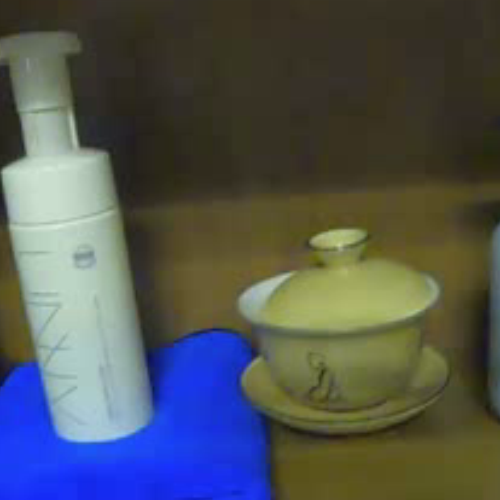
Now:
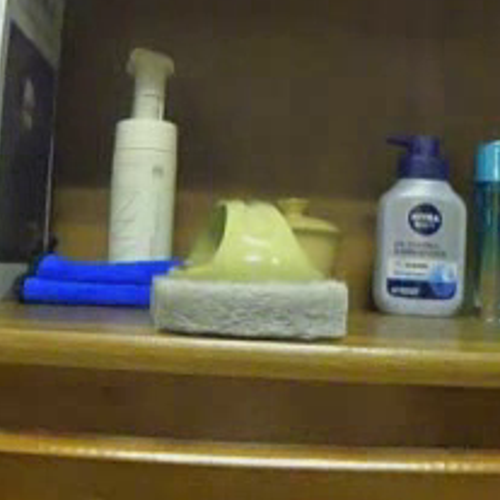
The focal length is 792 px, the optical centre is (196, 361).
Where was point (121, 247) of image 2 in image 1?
[59, 391]
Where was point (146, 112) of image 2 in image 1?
[46, 143]
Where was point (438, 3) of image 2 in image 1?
out of view
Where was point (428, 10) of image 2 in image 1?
out of view
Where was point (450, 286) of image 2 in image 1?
out of view
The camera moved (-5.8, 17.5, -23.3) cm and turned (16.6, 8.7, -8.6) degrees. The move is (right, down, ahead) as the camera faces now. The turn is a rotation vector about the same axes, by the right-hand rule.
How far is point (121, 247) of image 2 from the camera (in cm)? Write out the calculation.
Same point in image 1: (59, 391)
Lens distortion: too large to triangulate
Depth ≈ 51.1 cm
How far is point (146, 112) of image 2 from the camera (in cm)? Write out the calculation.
Same point in image 1: (46, 143)
Lens distortion: too large to triangulate
Depth ≈ 52.1 cm
